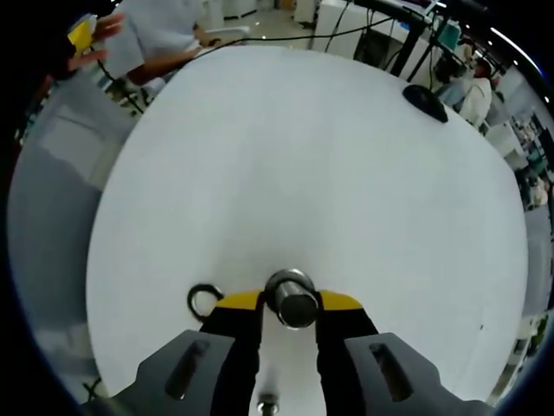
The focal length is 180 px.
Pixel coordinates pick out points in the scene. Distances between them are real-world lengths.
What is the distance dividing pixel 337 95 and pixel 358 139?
80 millimetres

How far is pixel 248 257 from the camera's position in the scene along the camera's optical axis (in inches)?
5.45

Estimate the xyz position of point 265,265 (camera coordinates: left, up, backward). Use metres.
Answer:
(0.014, -0.041, -0.137)

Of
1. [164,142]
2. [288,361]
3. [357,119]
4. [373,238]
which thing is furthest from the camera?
[357,119]

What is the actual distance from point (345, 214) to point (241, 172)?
10.0 cm

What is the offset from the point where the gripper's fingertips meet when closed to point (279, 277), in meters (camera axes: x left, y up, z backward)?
(0.007, 0.014, -0.003)

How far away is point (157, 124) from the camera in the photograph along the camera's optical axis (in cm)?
17.9

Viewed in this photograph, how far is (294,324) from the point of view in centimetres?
6.8

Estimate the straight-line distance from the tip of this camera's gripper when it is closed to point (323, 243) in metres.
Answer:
0.050

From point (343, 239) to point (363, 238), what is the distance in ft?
0.063

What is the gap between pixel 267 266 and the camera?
0.137 metres

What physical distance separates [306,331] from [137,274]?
0.161 m

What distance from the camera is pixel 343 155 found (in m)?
0.171

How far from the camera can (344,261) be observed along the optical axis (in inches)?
5.54

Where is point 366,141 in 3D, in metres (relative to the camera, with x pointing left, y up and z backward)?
(-0.093, 0.079, -0.180)

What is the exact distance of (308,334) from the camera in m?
0.122

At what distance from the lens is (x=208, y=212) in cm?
14.8

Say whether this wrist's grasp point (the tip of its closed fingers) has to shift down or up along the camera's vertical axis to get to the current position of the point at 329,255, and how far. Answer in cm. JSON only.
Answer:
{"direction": "up", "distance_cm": 2.7}

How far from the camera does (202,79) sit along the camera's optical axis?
20.9 cm

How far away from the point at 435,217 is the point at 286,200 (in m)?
0.174

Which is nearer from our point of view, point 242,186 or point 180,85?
point 242,186

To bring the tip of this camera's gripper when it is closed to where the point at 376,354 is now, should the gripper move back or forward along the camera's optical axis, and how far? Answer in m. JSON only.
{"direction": "back", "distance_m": 0.079}

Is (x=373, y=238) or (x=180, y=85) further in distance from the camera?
(x=180, y=85)

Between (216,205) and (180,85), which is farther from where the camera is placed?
(180,85)

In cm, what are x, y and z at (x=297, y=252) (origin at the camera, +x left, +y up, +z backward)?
(-1.1, -3.2, -14.1)

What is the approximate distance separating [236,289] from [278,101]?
0.204 metres

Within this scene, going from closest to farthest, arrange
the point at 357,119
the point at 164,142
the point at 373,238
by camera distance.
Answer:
the point at 373,238
the point at 164,142
the point at 357,119
